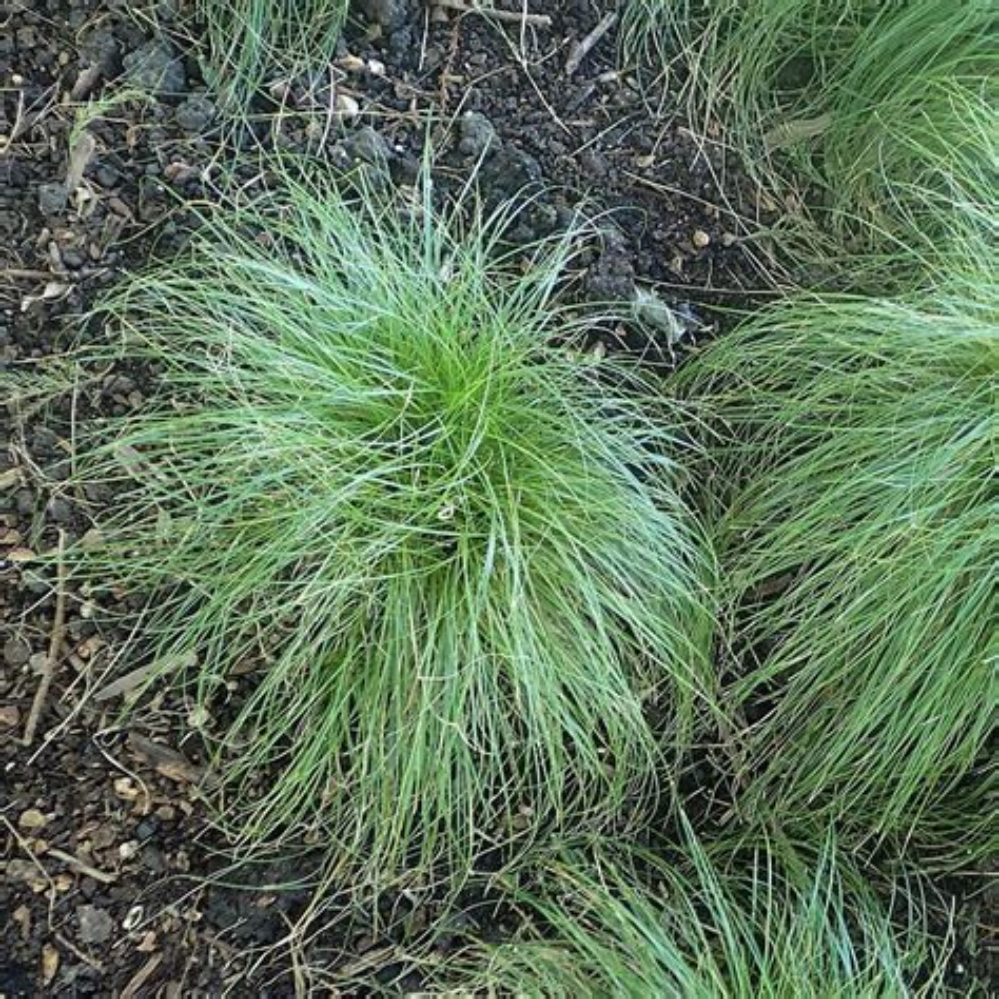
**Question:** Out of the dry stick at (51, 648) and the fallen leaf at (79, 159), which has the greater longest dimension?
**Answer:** The dry stick, at its longest.

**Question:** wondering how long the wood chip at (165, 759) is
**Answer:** Around 39 millimetres long.

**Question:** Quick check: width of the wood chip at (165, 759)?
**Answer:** Close to 13 millimetres.

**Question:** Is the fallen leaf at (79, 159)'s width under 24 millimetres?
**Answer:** yep

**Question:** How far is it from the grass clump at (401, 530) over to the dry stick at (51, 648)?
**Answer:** About 176 millimetres, straight-line.

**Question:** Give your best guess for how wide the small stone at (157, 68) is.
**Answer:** Something like 33 millimetres.

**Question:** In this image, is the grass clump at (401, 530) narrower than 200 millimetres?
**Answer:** nope

